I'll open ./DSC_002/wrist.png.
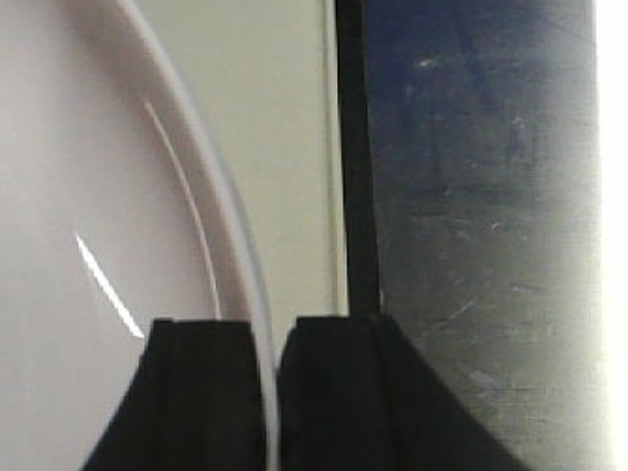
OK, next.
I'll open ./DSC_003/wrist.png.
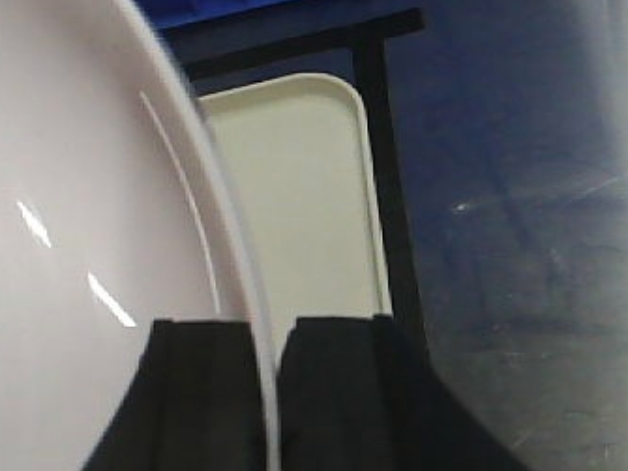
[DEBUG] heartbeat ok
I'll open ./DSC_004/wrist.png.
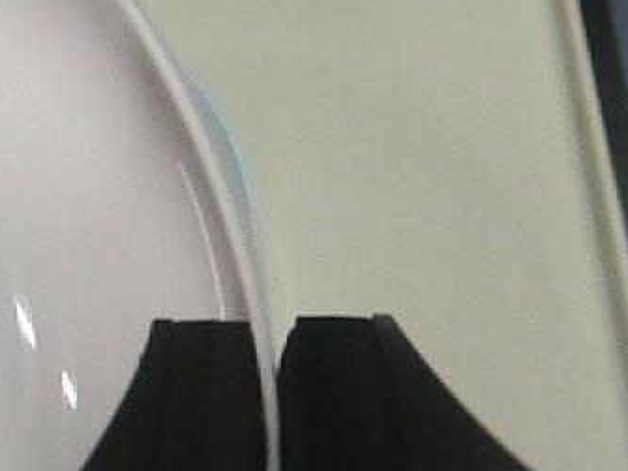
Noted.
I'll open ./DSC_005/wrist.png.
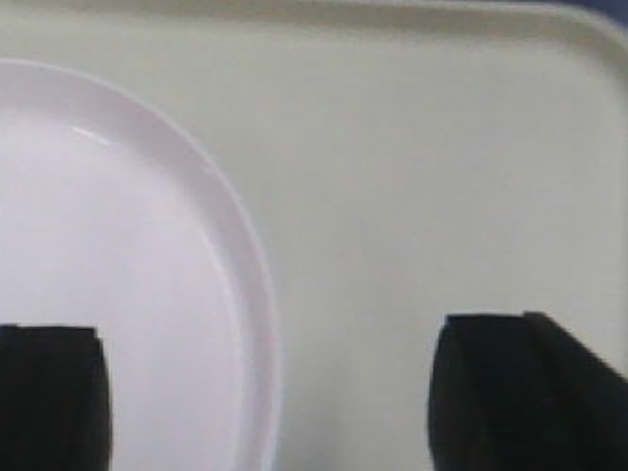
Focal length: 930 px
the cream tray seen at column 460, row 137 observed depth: 258 millimeters
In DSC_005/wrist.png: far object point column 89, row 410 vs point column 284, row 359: point column 284, row 359
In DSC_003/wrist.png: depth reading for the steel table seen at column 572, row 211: 378 millimeters
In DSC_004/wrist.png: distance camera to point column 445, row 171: 266 millimeters
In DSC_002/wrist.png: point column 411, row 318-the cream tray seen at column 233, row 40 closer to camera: point column 411, row 318
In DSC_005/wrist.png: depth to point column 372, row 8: 270 millimeters
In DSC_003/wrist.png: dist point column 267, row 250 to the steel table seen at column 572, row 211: 128 millimeters
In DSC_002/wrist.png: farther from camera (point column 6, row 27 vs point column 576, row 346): point column 576, row 346
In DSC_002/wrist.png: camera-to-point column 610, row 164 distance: 327 millimeters
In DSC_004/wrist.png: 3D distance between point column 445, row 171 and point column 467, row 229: 19 millimeters
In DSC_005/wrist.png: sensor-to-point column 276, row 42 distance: 274 millimeters
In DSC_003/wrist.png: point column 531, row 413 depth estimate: 340 millimeters
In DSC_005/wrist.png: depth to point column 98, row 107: 255 millimeters
